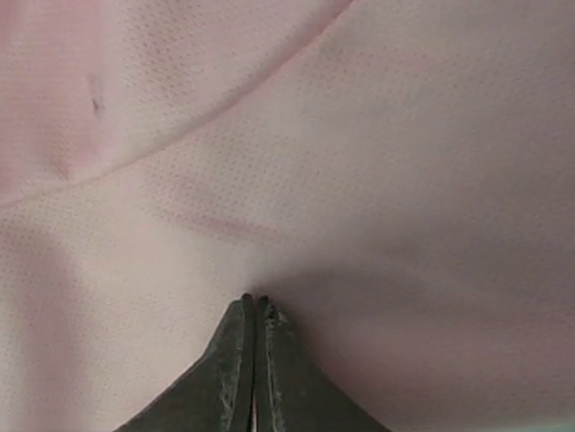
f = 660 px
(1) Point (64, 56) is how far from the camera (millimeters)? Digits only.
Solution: 147
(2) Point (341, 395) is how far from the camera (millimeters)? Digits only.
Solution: 92
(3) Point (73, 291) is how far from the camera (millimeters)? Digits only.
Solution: 160
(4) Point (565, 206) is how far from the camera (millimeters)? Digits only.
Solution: 124
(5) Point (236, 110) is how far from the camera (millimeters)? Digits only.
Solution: 133
